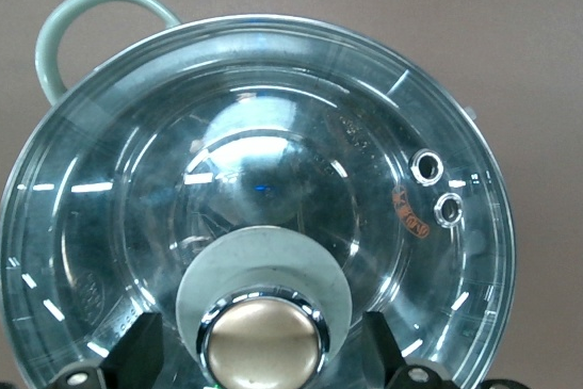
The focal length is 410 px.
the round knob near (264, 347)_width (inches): 1.5
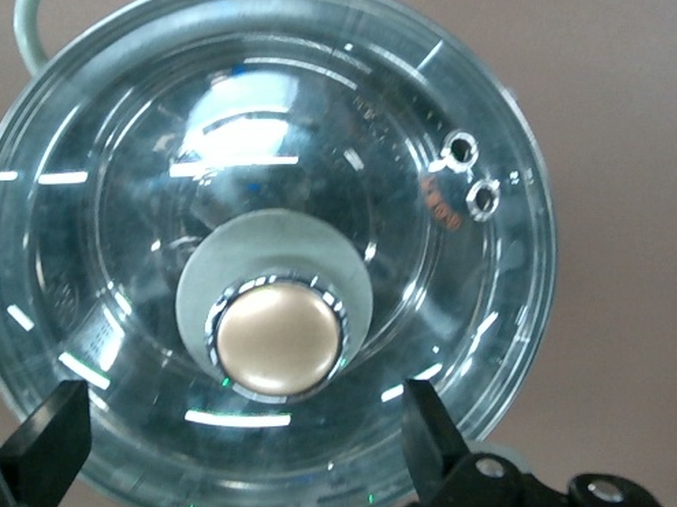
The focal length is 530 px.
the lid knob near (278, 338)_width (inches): 1.5
